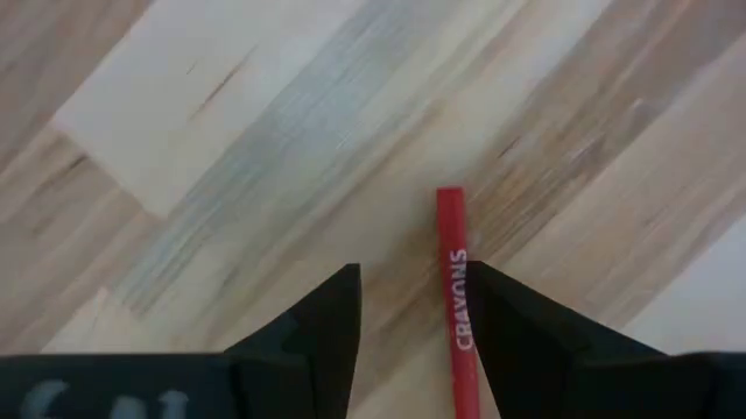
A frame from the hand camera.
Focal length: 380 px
### Am I to the right of the red crayon at pixel column 454, row 290, meaning I should slide left?
[A] No
[B] Yes
[A] No

### The red crayon at pixel column 454, row 290 relative to the end effector axis, up/down, as seen from the wrist camera? No need to be exact.
5 millimeters down.

